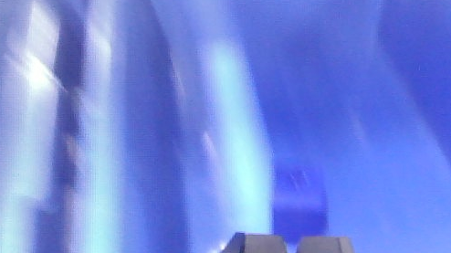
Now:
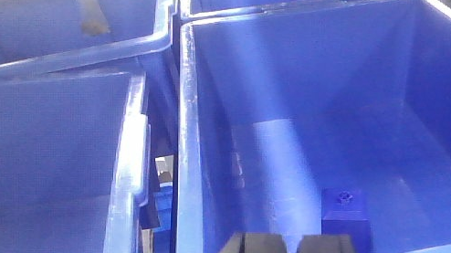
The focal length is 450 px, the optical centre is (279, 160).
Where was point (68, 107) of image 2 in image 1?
out of view
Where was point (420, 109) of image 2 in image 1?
[393, 53]
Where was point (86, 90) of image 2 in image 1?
out of view
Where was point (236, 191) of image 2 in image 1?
[181, 148]
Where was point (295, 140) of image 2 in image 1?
[251, 85]
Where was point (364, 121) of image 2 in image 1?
[330, 64]
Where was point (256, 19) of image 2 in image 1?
out of view
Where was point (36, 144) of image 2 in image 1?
out of view
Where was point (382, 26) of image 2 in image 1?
out of view
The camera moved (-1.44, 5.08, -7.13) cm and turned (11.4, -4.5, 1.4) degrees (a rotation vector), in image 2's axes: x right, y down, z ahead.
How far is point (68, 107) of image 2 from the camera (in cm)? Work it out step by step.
In image 1: out of view, so can't triangulate
Estimated depth ≈ 51.3 cm
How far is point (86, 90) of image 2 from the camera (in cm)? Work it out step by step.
In image 1: out of view, so can't triangulate
Estimated depth ≈ 50.8 cm
